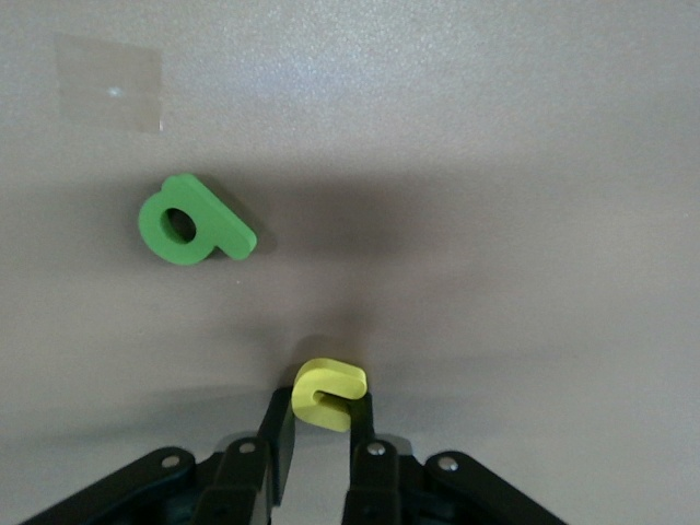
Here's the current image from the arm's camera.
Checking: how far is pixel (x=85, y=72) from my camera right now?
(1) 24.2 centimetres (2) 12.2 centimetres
2
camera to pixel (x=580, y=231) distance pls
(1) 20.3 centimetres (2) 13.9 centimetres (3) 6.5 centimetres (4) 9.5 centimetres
2
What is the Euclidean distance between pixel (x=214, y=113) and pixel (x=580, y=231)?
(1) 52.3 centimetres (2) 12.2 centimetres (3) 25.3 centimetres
2
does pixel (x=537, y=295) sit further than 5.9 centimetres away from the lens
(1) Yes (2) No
1
